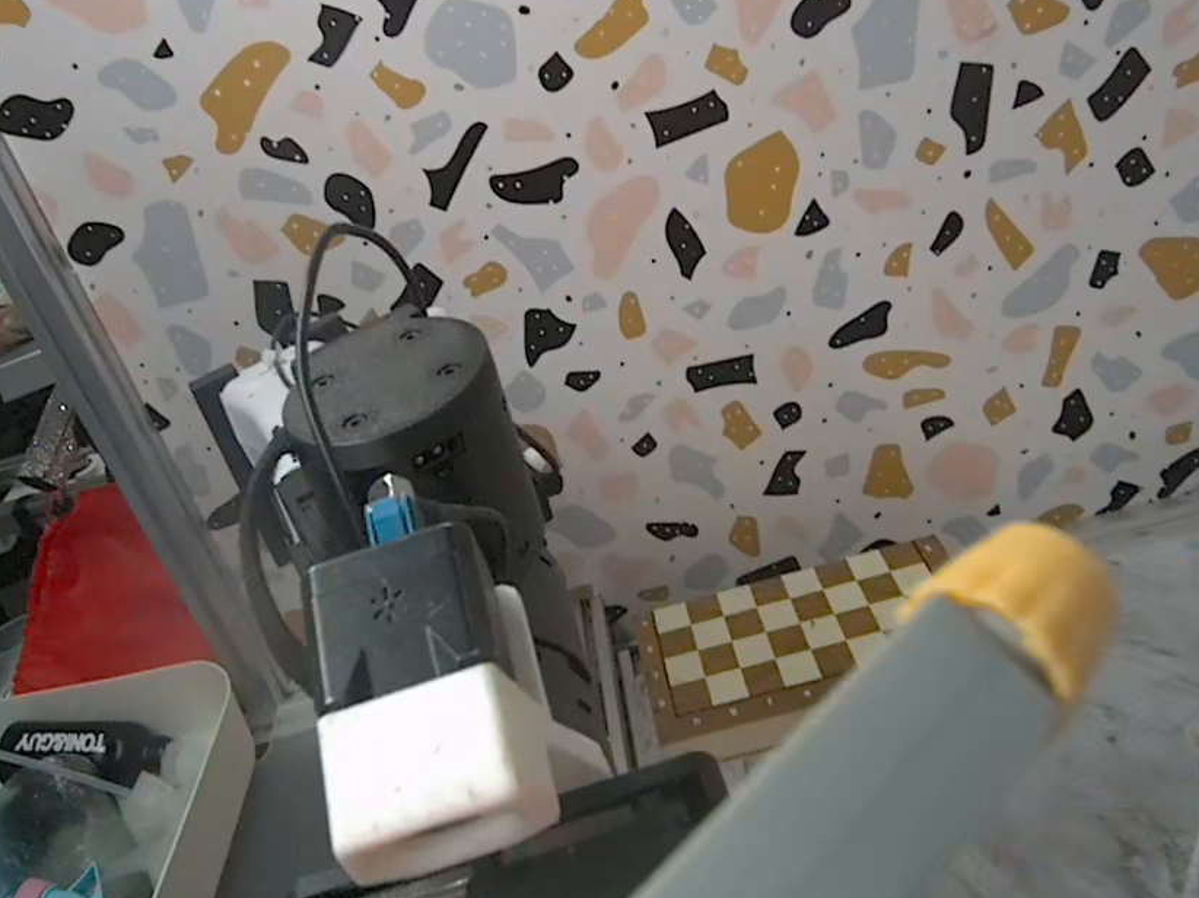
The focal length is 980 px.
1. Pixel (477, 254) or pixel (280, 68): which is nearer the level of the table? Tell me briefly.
Pixel (477, 254) is lower.
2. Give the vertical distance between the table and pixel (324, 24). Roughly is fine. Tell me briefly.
It's 46 centimetres up.
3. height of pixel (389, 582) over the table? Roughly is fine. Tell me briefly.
Its height is 45 centimetres.
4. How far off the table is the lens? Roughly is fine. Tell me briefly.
It's 55 centimetres up.
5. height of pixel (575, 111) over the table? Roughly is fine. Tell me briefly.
Its height is 37 centimetres.
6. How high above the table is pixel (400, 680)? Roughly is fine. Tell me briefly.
Its height is 45 centimetres.
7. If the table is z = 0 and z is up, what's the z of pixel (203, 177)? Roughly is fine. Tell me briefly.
It's 39 centimetres up.
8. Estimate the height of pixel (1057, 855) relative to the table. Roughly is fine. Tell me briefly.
It's 0 centimetres up.
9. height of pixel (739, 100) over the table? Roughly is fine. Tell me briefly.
It's 35 centimetres up.
